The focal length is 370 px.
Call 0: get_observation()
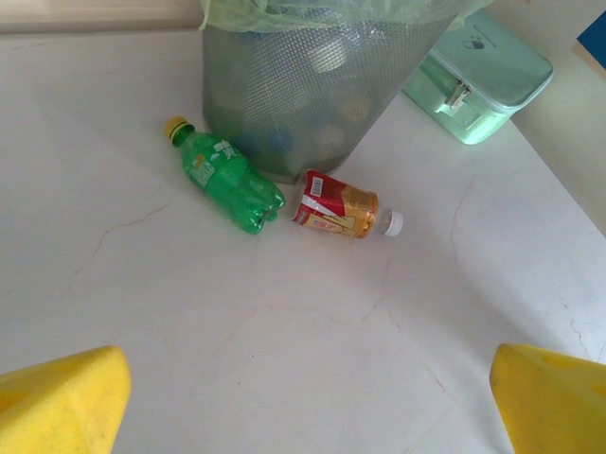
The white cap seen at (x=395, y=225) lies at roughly 44.3 cm from the camera.
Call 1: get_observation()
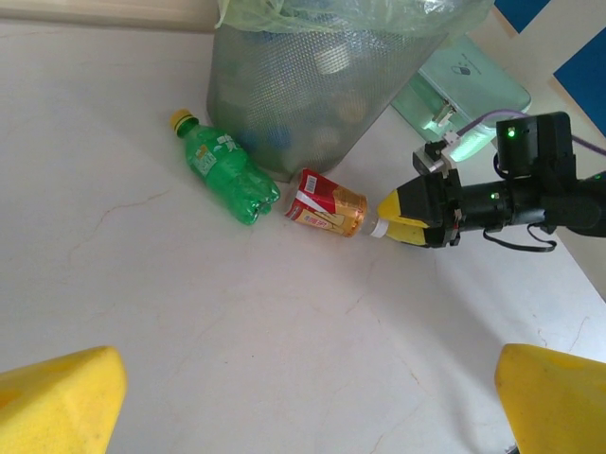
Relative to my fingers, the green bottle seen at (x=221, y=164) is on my left.
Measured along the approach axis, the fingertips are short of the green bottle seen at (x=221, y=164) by 33.3 cm.
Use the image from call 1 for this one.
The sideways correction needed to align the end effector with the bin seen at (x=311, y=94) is 0.4 cm to the right.
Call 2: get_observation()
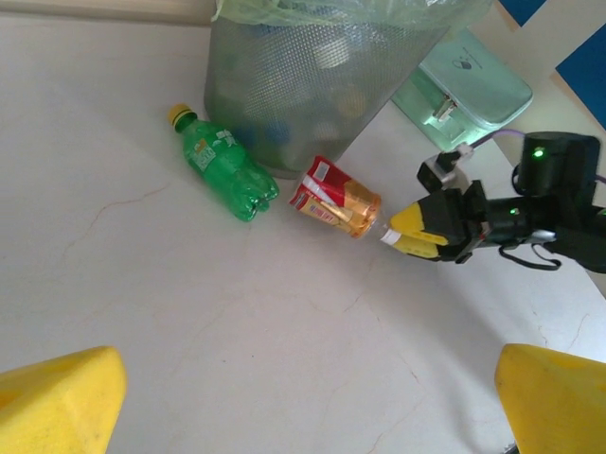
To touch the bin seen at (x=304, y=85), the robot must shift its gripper 0.3 cm to the left, 3.9 cm up and 31.3 cm forward.
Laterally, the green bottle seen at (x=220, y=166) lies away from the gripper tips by 9.6 cm to the left.
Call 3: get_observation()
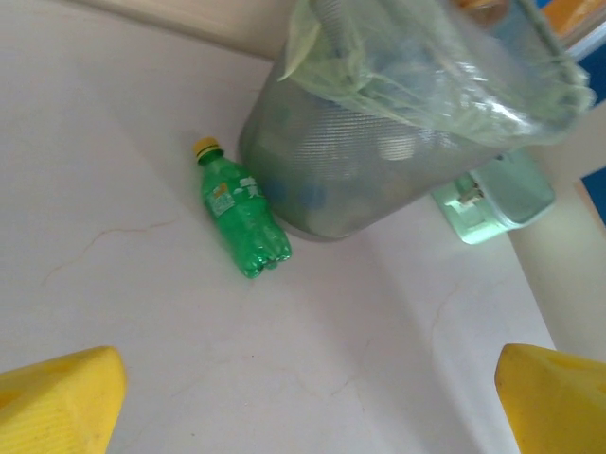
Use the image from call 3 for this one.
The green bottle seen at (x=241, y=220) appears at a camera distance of 38.2 cm.
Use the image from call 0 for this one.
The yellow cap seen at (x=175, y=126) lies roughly 38.9 cm from the fingertips.
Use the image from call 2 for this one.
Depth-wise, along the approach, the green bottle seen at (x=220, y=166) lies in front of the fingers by 32.9 cm.
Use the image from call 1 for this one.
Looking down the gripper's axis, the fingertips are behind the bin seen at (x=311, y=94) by 32.0 cm.
